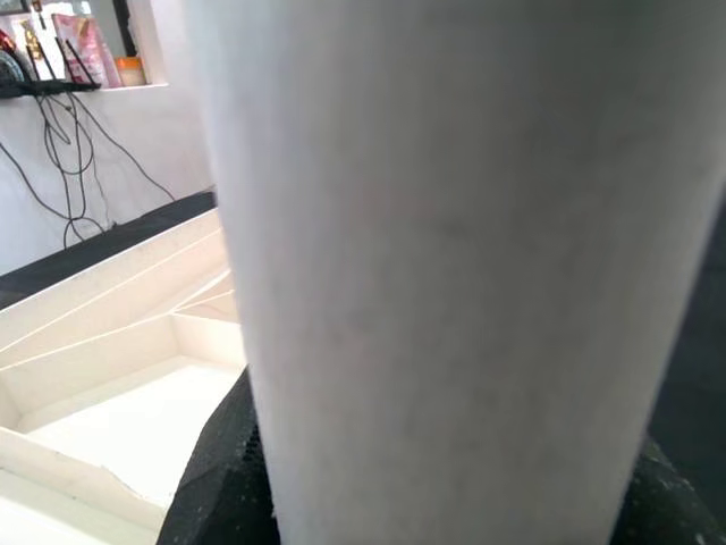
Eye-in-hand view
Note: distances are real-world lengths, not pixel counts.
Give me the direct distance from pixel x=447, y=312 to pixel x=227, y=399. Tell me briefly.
I'd say 4.2 centimeters.

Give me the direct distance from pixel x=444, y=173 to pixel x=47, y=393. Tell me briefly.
I'd say 31.9 centimeters.

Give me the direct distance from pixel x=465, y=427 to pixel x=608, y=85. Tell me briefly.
I'd say 3.9 centimeters.

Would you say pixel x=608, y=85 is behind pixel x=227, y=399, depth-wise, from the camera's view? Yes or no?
no

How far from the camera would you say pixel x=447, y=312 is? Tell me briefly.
Maybe 4.9 centimeters.

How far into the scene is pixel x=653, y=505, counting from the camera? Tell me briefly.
6.3 centimeters from the camera.

